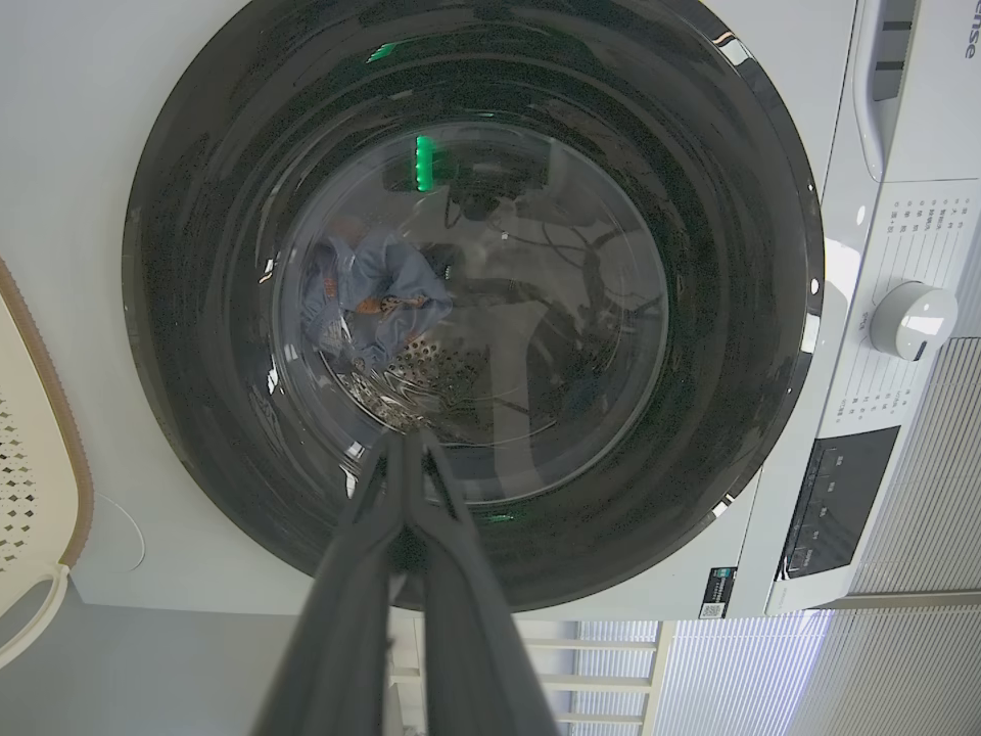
width (the white control dial near column 913, row 323) - 4.5 centimeters.
camera range to the white control dial near column 913, row 323 - 29.7 centimeters.
